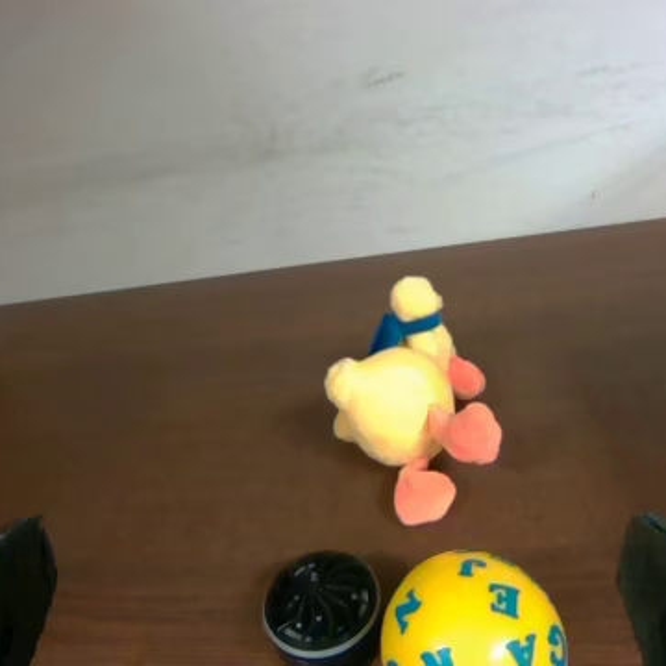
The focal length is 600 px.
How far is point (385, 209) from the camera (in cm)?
61.2
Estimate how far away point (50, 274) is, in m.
0.69
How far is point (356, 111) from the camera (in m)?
0.57
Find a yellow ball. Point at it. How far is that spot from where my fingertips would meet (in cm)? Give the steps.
Where the fingertips would meet: pixel (334, 546), depth: about 9.5 cm
Yellow ball: pixel (472, 616), depth: about 20.8 cm
Forward = object depth - fingertip depth = 20.8 - 9.5 = 11.3 cm
Right of the fingertips: about 4.7 cm
Down from the fingertips: about 6.4 cm
Distance = sqrt(forward^2 + right^2 + down^2) = sqrt(11.3^2 + 4.7^2 + 6.4^2) = 13.8 cm
